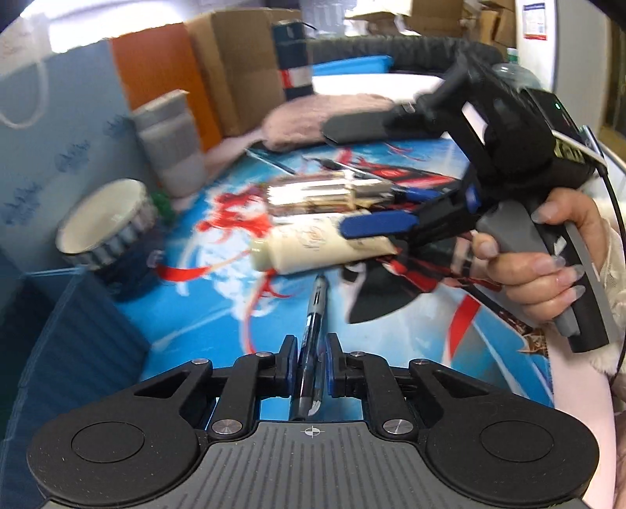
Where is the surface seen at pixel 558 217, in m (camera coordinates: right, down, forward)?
(0.136, -0.030, 0.118)

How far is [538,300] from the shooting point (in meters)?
0.131

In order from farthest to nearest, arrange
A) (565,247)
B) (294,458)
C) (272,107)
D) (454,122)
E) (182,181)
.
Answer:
(272,107) → (182,181) → (565,247) → (454,122) → (294,458)

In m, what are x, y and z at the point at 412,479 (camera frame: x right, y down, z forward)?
(0.019, 0.040, 0.043)

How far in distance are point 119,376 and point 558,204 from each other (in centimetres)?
30.0

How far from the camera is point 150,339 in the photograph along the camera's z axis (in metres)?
0.212

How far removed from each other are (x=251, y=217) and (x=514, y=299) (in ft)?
0.866

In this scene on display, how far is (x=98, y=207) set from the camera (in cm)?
24.0

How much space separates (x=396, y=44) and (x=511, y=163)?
1.549 meters

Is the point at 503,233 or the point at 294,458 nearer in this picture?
the point at 294,458

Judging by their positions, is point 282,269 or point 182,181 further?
point 182,181

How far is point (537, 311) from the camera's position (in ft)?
0.445

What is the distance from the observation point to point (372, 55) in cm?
119.8

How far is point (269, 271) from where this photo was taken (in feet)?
0.817

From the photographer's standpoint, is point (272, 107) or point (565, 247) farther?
point (272, 107)

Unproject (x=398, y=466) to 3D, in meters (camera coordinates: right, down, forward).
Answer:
(0.017, 0.039, 0.047)

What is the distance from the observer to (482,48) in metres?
0.984

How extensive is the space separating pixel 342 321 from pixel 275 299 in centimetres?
5.7

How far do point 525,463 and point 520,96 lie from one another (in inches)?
5.36

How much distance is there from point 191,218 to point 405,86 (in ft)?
2.563

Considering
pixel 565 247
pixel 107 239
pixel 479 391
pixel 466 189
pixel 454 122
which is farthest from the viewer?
pixel 107 239

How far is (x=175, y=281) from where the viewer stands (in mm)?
259

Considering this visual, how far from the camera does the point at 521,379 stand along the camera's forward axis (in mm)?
145
